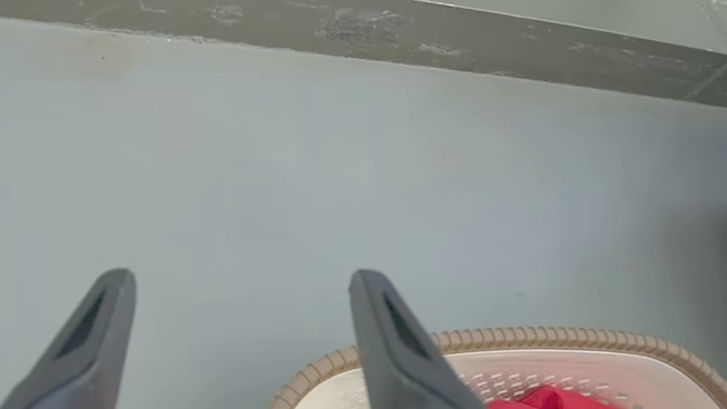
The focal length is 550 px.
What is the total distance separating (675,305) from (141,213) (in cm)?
49.7

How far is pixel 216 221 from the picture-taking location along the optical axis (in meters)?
0.44

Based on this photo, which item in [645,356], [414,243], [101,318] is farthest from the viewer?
[414,243]

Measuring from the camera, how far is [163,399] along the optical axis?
0.35m

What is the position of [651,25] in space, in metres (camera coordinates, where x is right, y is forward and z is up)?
(0.299, 0.679, 0.189)

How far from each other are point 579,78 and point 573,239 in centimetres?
21.1

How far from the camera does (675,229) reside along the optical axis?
0.63m

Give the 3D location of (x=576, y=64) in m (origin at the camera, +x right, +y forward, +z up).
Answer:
(0.222, 0.671, 0.149)

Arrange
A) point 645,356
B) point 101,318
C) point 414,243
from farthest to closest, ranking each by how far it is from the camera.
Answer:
point 414,243 → point 645,356 → point 101,318

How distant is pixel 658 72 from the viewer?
2.328 feet

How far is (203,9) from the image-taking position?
50.4 cm

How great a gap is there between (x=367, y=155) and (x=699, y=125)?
0.44 metres

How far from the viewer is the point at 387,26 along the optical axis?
0.57 meters

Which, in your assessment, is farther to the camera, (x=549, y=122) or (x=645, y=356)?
(x=549, y=122)

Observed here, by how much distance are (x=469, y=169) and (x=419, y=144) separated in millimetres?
54

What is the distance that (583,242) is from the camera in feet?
1.89

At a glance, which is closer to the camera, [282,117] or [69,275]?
[69,275]

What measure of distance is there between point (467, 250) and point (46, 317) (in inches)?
14.08

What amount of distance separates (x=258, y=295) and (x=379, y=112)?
9.36 inches

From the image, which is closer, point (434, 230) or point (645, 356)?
point (645, 356)

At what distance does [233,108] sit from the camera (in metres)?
0.50

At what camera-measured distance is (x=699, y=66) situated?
0.71 m

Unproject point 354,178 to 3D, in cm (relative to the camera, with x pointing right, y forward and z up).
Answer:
(-0.9, 51.1, 2.3)
